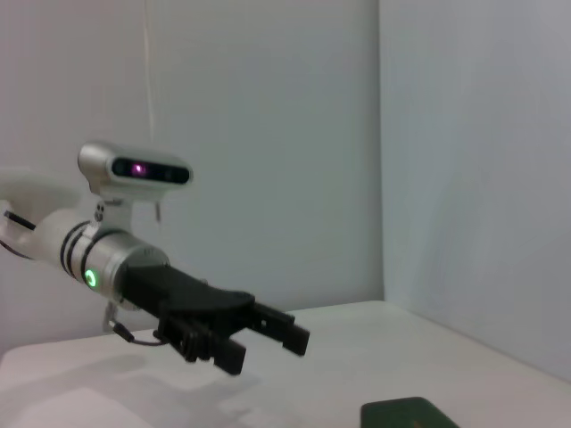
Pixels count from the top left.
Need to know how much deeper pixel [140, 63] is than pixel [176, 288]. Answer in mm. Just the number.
301
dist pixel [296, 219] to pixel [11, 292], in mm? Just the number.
420
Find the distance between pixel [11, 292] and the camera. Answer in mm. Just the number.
703
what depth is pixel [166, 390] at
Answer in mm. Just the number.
584
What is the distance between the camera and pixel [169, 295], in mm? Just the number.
425
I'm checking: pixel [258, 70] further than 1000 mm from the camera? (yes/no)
no
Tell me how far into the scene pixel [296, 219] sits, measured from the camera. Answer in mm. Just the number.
880
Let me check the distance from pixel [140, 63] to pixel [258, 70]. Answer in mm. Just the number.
173
